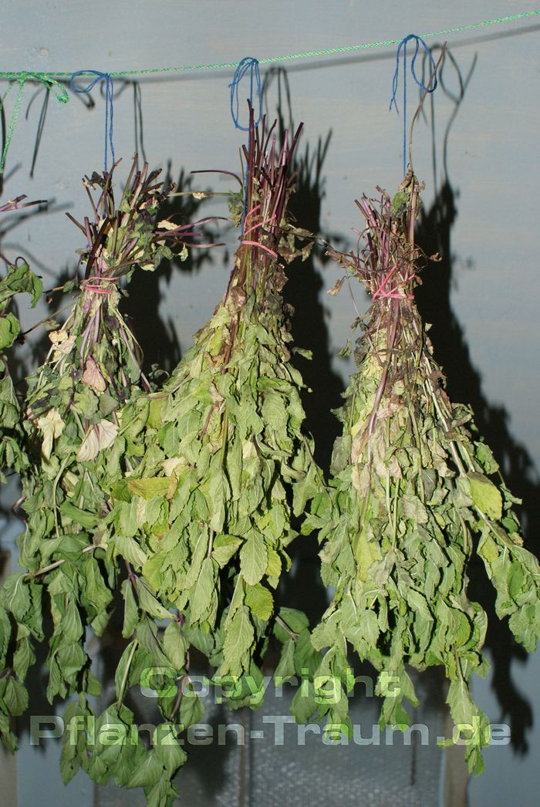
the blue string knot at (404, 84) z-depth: 93.0 cm
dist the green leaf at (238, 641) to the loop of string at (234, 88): 46.2 cm
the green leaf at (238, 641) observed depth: 83.4 cm
